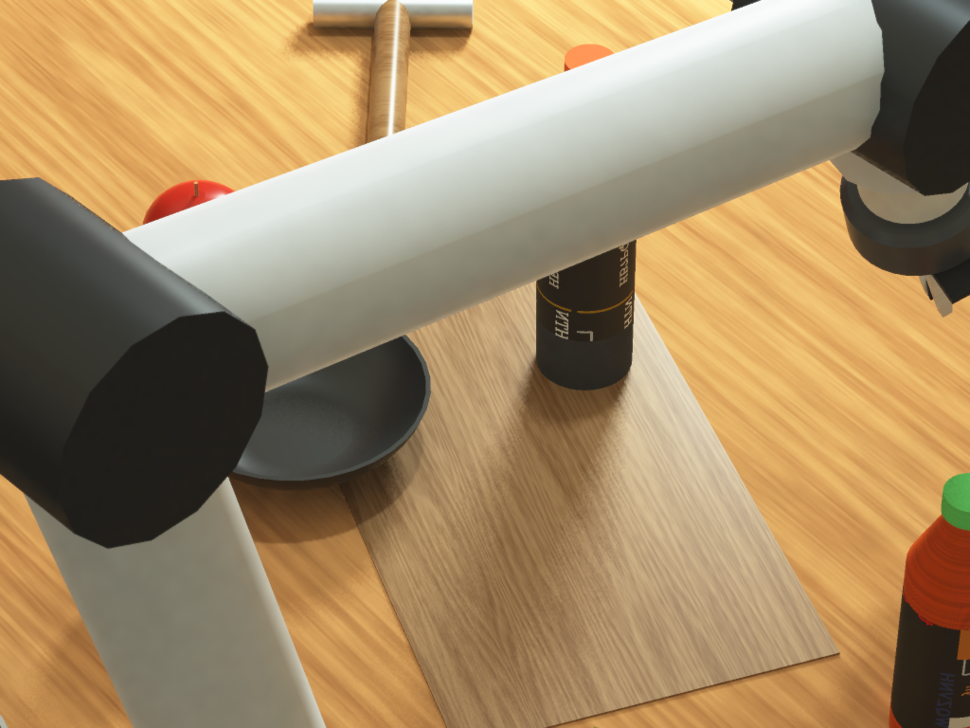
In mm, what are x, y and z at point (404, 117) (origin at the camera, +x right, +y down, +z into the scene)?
(-54, -164, 2351)

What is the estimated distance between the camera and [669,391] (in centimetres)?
217.4

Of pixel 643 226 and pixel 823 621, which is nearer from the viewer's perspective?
pixel 643 226

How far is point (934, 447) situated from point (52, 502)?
2.827 feet

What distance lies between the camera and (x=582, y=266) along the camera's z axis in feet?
6.919

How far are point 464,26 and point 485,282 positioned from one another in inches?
36.04

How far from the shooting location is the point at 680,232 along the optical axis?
229.0 cm

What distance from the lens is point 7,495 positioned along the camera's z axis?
2109 millimetres

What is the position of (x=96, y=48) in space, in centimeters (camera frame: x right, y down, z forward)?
(-26.9, -21.8, 244.1)

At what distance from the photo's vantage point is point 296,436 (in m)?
2.138

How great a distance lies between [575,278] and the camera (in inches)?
83.29

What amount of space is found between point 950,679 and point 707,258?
1.484 ft

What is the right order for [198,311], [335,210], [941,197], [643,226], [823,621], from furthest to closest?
[823,621] > [941,197] > [643,226] > [335,210] > [198,311]

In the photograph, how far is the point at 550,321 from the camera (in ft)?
7.052

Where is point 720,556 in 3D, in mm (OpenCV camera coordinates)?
(138, 113, 2066)

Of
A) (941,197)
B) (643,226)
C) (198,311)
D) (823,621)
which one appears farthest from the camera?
(823,621)

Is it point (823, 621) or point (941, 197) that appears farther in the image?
point (823, 621)

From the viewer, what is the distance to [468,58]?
2.432 meters

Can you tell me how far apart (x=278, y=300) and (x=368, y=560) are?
0.621 meters

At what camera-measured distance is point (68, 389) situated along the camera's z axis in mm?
1375

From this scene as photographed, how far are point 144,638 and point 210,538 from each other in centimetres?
5.9

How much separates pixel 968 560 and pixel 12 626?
555 mm
